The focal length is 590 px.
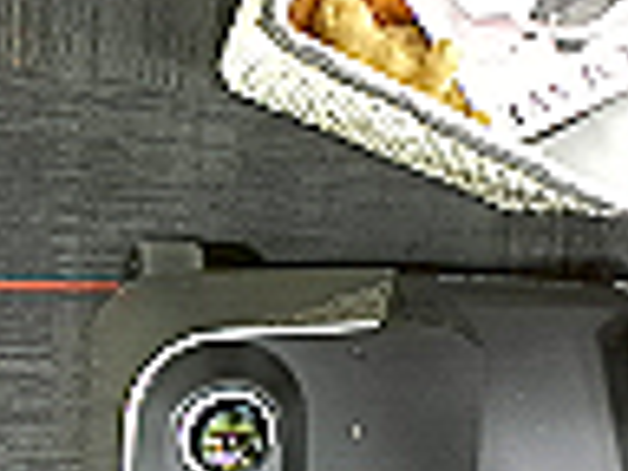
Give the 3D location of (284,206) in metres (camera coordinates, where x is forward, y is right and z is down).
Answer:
(0.614, -0.030, -0.030)

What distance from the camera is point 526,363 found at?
0.448 meters

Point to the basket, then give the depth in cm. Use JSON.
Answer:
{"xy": [435, 127], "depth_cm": 48.6}

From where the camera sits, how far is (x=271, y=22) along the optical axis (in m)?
0.417

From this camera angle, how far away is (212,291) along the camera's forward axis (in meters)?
0.396

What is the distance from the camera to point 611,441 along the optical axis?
46.0cm

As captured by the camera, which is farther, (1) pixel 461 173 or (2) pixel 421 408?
(1) pixel 461 173

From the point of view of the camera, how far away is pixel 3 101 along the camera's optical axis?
0.523 metres

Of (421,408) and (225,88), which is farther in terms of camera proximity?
(225,88)

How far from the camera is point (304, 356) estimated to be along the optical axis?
0.347m

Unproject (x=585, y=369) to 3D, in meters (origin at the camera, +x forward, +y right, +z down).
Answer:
(0.464, 0.219, 0.108)

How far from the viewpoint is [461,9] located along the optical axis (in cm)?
49.6

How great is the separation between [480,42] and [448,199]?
7.96 inches

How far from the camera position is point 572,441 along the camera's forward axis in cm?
44.8

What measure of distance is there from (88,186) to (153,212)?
63 millimetres

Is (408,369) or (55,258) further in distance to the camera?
(55,258)

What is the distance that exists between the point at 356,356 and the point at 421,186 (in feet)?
1.130

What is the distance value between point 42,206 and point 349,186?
0.995 feet
